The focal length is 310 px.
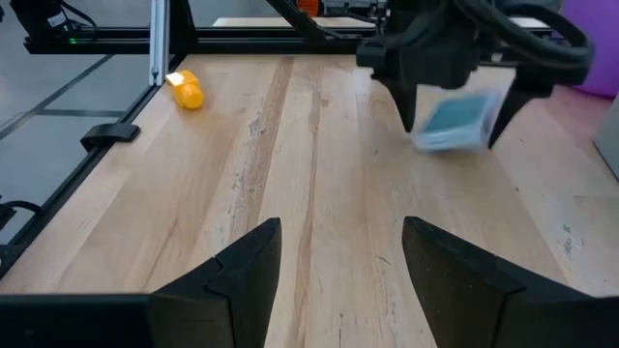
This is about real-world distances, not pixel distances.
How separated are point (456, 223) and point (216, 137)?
0.857 feet

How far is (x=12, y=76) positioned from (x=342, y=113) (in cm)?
281.4

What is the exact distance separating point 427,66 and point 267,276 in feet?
0.632

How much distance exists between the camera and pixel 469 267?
0.222 feet

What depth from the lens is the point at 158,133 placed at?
0.363m

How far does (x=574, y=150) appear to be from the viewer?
32.8cm

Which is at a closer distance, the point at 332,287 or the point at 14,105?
the point at 332,287

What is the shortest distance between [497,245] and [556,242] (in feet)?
0.158

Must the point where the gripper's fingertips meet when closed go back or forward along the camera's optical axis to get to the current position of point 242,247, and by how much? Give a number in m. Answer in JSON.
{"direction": "back", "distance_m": 0.030}

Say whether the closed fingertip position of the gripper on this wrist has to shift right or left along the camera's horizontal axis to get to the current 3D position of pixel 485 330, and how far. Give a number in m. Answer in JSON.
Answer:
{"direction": "right", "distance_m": 0.025}

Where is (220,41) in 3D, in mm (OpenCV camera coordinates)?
(-152, -222, 518)

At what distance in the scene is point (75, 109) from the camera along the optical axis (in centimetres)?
184.1

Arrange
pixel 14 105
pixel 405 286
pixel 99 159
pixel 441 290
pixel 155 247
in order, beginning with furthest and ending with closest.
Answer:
pixel 14 105
pixel 99 159
pixel 155 247
pixel 405 286
pixel 441 290

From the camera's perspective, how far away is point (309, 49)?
0.509 m

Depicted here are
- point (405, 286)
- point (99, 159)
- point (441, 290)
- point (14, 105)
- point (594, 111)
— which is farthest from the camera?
point (14, 105)

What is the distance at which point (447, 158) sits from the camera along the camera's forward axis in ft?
1.060

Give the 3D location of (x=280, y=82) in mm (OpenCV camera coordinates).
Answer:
(-44, -131, 446)

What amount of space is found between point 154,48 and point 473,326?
1.676ft

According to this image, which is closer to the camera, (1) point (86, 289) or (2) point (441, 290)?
(2) point (441, 290)

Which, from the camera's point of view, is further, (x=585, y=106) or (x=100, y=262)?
(x=585, y=106)

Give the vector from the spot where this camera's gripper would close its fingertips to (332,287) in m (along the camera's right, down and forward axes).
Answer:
(0.004, 0.062, 0.115)

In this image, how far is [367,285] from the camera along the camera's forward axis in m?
0.224

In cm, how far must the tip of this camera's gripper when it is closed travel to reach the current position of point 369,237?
15.3

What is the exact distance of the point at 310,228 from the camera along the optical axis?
262 mm

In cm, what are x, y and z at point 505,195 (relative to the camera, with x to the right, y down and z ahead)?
(17.7, 1.9, 28.4)

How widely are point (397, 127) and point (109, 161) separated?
1.042 ft

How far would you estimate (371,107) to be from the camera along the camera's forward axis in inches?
15.55
